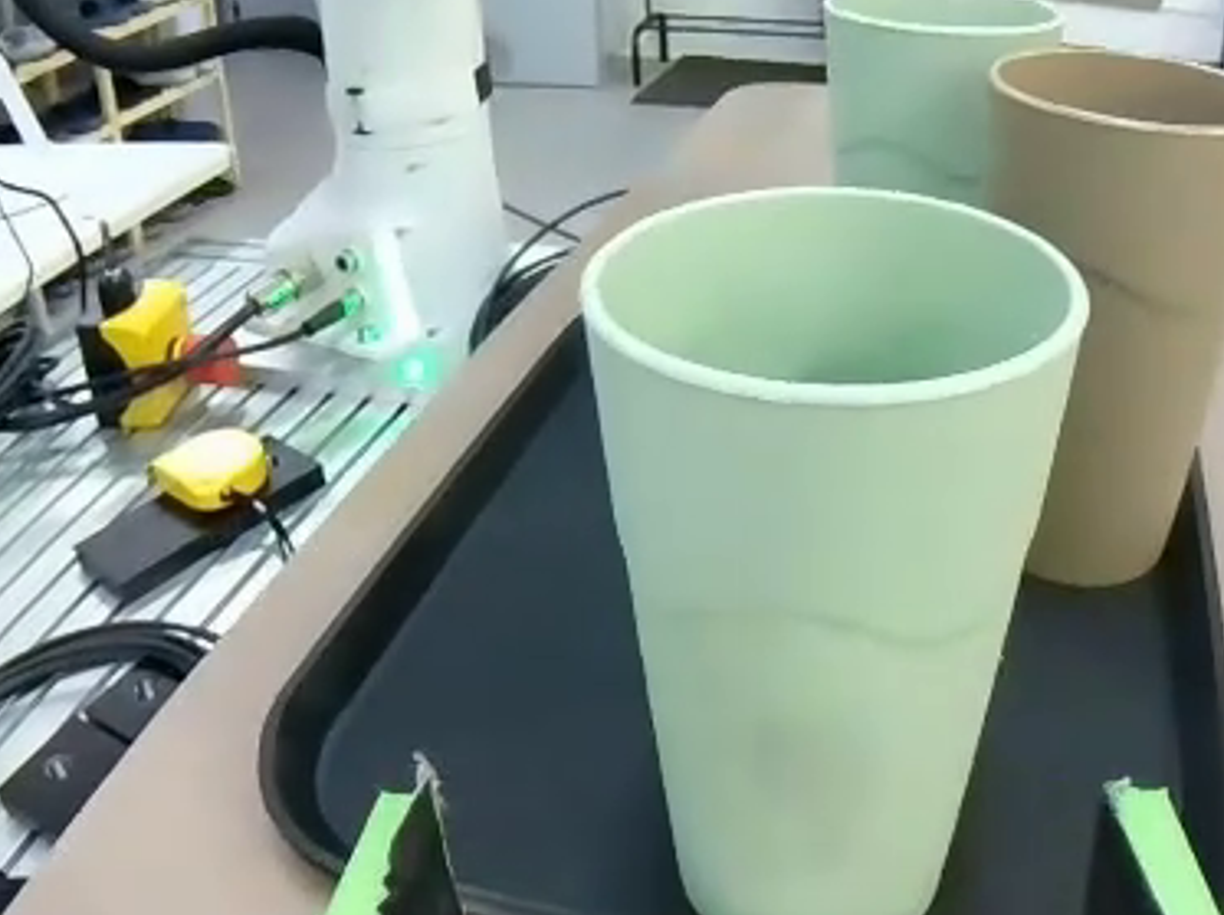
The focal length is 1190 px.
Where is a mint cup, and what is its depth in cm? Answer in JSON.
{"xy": [858, 559], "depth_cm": 18.4}
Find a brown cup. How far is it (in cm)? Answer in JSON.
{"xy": [1127, 159], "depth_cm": 28.5}
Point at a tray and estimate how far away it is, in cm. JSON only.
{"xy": [480, 650], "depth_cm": 35.5}
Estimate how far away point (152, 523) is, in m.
0.636
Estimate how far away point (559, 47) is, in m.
3.935
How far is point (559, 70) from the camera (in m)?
3.985
